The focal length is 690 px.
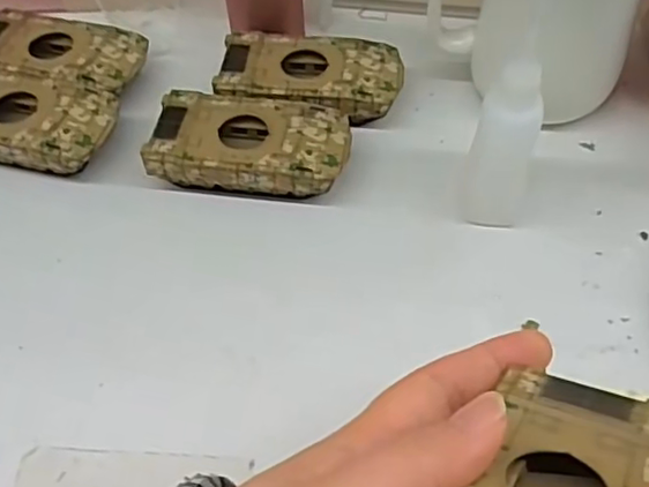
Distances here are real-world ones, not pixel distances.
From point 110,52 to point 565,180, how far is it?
0.253m

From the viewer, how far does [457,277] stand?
31.4cm

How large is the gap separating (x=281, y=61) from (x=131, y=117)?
0.087m

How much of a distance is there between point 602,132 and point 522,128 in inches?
3.86

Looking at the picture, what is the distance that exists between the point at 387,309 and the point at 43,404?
0.492ft

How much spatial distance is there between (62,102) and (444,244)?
0.207 metres

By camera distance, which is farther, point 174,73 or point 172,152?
point 174,73

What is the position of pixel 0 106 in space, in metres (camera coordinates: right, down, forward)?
(-0.169, -0.072, 0.360)

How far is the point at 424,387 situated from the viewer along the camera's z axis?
8.08 inches

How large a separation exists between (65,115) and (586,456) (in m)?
0.288

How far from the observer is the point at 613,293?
30.5 centimetres

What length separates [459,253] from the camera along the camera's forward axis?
0.320 metres

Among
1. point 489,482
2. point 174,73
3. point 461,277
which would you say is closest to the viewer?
point 489,482

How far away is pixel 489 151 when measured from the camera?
300 millimetres

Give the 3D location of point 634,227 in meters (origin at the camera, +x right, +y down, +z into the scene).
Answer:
(0.147, -0.007, 0.326)

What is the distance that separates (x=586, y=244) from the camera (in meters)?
0.322

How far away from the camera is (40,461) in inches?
10.57

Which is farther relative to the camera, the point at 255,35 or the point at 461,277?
the point at 255,35

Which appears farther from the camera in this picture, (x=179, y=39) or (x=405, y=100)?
(x=179, y=39)

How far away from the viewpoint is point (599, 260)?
31.7 cm

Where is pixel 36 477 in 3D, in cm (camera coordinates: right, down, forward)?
(-11.1, 9.0, 26.4)

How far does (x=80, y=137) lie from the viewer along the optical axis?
1.123ft

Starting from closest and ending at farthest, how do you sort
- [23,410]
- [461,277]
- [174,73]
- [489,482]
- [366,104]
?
[489,482]
[23,410]
[461,277]
[366,104]
[174,73]
